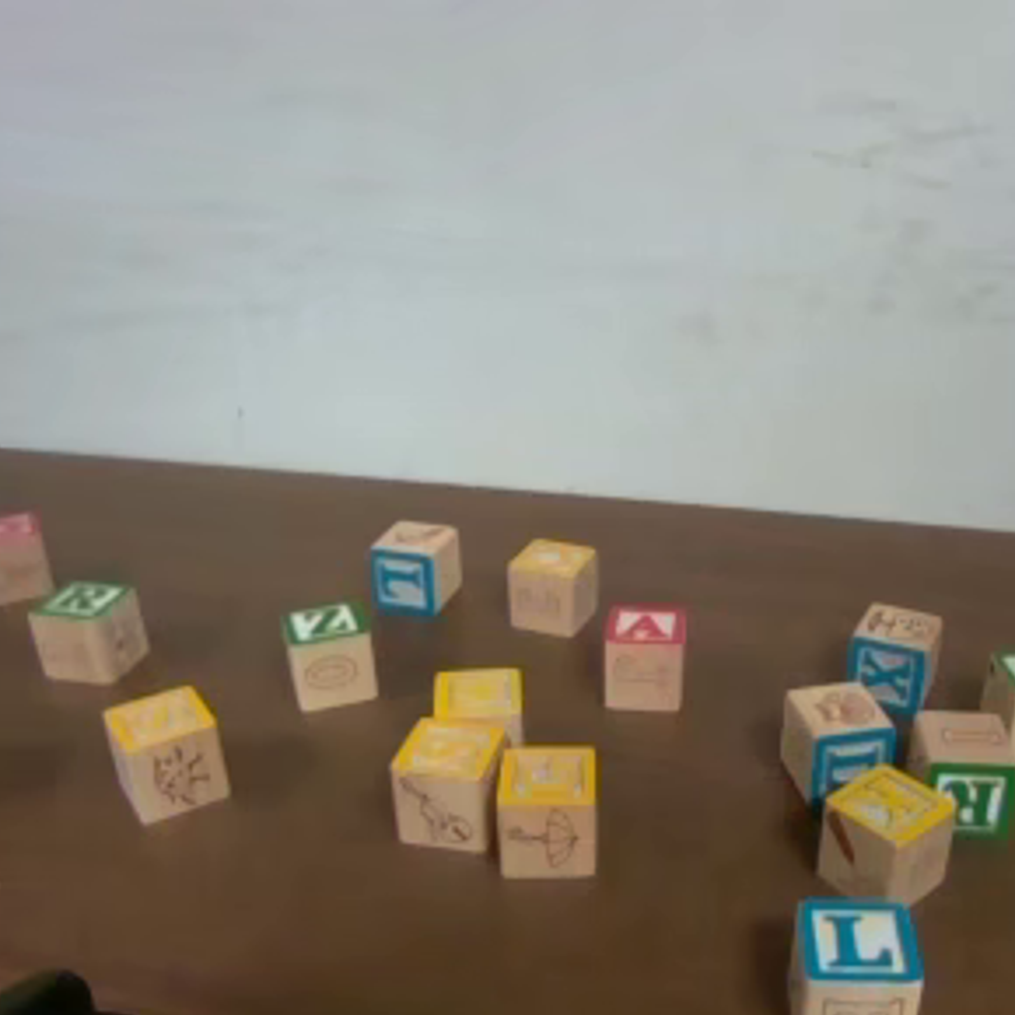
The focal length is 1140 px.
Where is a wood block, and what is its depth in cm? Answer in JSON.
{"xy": [544, 810], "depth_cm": 35.4}
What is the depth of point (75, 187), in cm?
60.3
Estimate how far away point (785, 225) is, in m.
0.556
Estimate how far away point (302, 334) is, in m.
0.625
